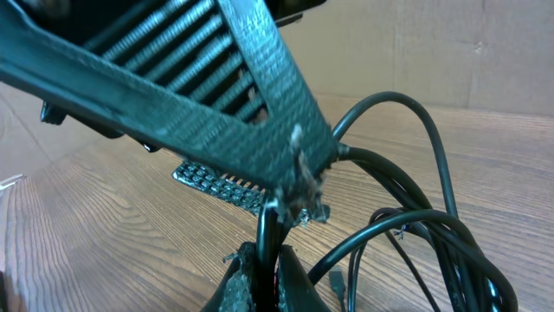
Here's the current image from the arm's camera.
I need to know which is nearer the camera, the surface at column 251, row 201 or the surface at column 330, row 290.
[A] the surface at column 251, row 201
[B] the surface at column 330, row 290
A
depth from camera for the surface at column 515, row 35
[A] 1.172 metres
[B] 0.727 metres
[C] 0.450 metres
C
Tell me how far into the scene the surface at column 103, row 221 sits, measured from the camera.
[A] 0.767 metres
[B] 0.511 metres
B
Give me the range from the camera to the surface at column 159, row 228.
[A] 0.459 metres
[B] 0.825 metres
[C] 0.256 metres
A
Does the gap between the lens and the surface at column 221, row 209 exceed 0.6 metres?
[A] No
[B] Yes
A
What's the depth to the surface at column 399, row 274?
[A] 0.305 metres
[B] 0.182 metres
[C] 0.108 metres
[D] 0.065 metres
A
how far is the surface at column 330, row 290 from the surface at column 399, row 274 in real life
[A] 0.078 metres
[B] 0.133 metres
A
